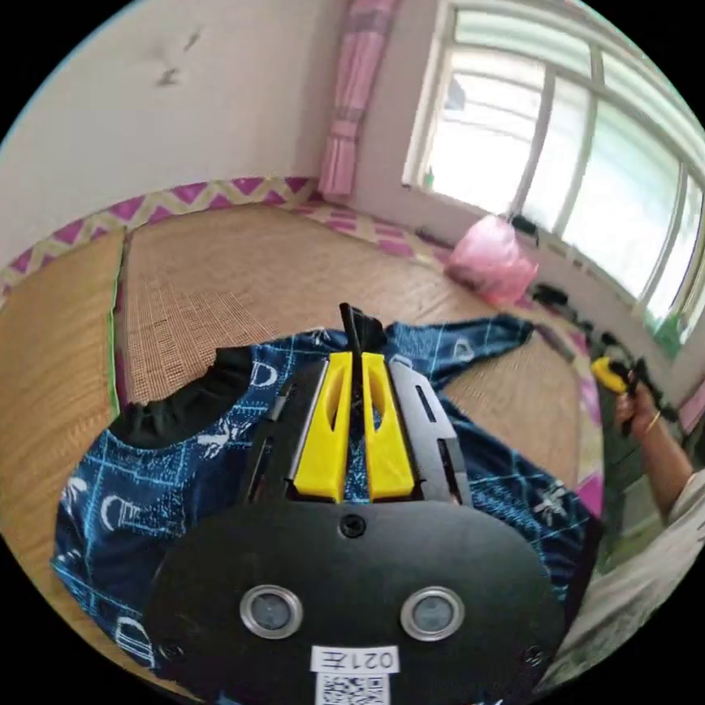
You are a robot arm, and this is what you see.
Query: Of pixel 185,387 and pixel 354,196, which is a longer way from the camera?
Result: pixel 354,196
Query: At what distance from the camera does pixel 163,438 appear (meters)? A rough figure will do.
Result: 0.3
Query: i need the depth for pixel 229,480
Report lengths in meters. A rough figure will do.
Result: 0.3
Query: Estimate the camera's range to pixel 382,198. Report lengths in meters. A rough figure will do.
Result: 1.9
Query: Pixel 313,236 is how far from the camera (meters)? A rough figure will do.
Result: 1.3
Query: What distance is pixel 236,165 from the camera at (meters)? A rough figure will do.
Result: 1.5
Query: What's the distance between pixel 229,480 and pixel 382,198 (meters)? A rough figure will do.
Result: 2.4
